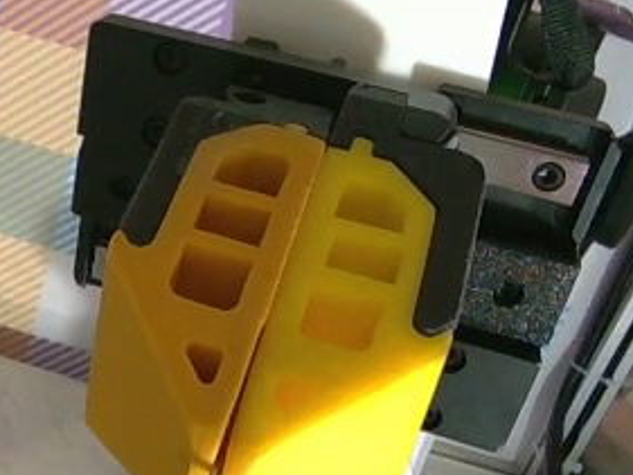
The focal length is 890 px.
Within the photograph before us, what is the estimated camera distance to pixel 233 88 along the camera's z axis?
0.162m

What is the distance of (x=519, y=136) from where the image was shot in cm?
17.8

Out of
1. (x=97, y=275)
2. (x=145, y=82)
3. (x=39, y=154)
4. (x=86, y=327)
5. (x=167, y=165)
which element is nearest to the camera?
(x=167, y=165)

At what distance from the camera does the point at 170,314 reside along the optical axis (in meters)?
0.118

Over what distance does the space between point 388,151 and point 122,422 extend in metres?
0.062

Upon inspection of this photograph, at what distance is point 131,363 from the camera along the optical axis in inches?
4.68

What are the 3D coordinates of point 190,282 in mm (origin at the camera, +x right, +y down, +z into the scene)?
(-18, 6, 127)

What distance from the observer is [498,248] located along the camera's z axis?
0.180 metres

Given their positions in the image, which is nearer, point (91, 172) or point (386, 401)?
point (386, 401)

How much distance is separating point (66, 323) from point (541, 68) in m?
0.587

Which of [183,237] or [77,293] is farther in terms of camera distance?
[77,293]

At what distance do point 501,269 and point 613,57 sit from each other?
53.4cm

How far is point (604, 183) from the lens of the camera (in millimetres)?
178

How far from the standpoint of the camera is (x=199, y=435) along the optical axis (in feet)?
0.354

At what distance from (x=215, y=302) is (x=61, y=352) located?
27.92 inches

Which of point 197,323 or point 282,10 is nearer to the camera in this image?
point 197,323

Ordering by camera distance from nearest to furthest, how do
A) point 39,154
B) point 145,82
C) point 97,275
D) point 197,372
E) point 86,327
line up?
point 197,372
point 145,82
point 97,275
point 39,154
point 86,327

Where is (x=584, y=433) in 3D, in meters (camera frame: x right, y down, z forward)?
(0.225, 0.169, 0.804)

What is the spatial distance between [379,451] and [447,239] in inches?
1.33

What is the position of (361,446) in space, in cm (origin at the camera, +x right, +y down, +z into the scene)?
(0.6, 2.8, 12.1)

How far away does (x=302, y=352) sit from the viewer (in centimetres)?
11.9

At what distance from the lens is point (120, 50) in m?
0.166
